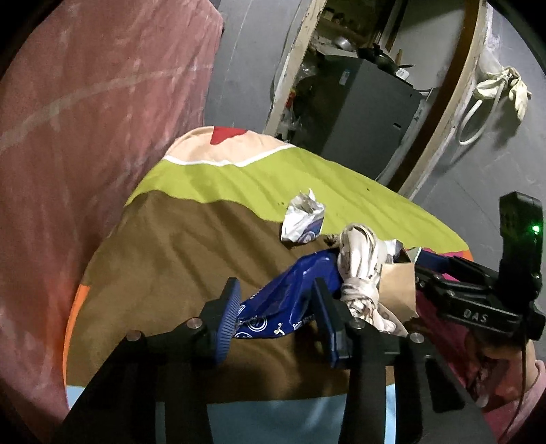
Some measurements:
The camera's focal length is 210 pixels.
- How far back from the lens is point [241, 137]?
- About 0.267 metres
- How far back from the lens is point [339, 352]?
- About 0.063 metres
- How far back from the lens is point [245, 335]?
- About 0.097 metres
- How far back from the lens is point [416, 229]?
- About 0.249 metres
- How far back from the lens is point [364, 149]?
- About 1.044 metres
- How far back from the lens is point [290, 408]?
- About 0.076 metres
